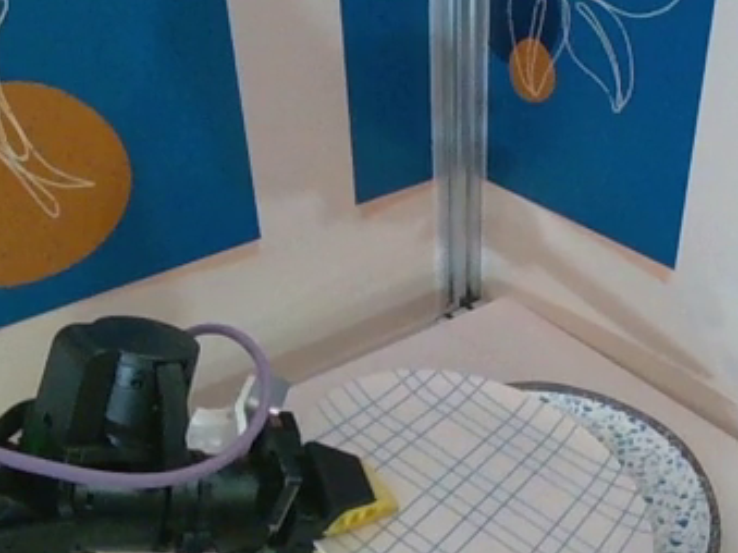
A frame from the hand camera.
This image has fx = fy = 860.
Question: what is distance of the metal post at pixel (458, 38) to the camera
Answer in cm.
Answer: Depth: 83.4 cm.

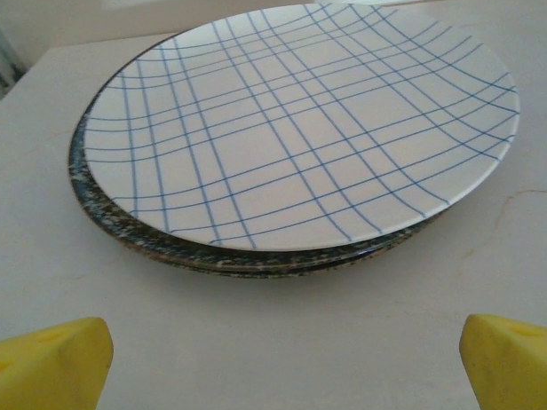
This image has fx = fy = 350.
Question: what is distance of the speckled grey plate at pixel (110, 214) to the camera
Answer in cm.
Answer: Depth: 18.0 cm.

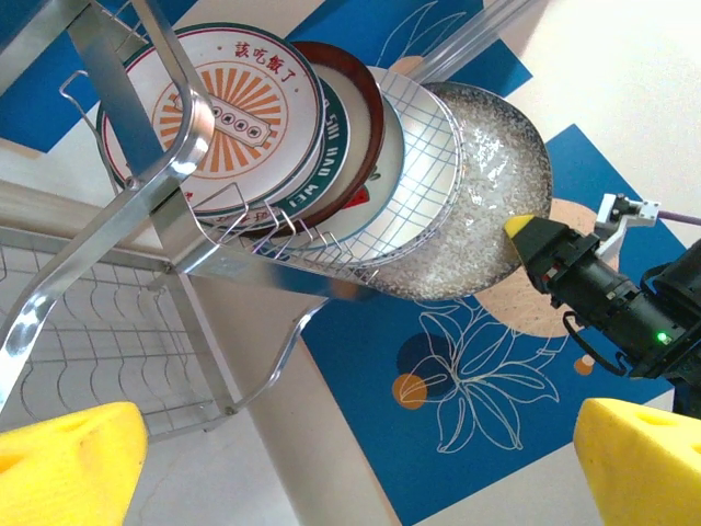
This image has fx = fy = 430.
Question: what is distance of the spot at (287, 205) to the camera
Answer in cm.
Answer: Depth: 36.5 cm.

